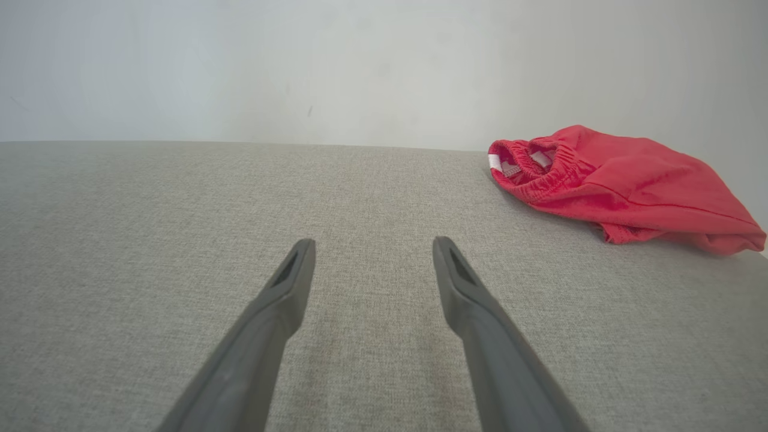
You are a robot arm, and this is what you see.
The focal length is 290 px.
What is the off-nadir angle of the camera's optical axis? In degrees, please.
53°.
